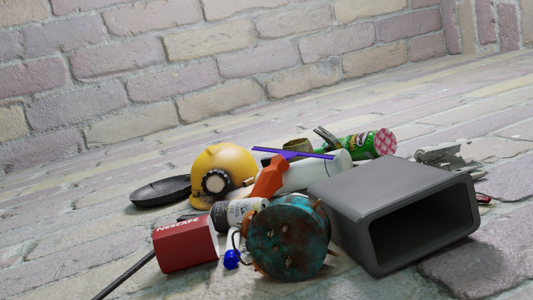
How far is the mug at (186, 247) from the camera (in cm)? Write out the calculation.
Opposite edges: (154, 252), (216, 235)
True span across the view ≈ 11.6 cm
Span in pixels = sqrt((216 - 154)^2 + (252 - 235)^2) = 64 px
Focal length ≈ 440 px
Depth = focal length * true span / span in pixels = 440 * 11.6 / 64 = 79.8 cm
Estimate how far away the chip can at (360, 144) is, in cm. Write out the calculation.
Opposite edges: (314, 152), (395, 135)
True span across the view ≈ 20.6 cm
Span in pixels = sqrt((395 - 314)^2 + (152 - 135)^2) = 83 px
Depth = focal length * true span / span in pixels = 440 * 20.6 / 83 = 109.2 cm
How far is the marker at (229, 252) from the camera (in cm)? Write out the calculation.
Opposite edges: (231, 227), (231, 269)
True span across the view ≈ 7.7 cm
Span in pixels = 269 - 227 = 42 px
Depth = focal length * true span / span in pixels = 440 * 7.7 / 42 = 80.7 cm
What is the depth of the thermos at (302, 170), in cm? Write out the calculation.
Opposite edges: (250, 193), (353, 166)
True span across the view ≈ 24.0 cm
Span in pixels = sqrt((353 - 250)^2 + (193 - 166)^2) = 106 px
Depth = focal length * true span / span in pixels = 440 * 24.0 / 106 = 99.6 cm
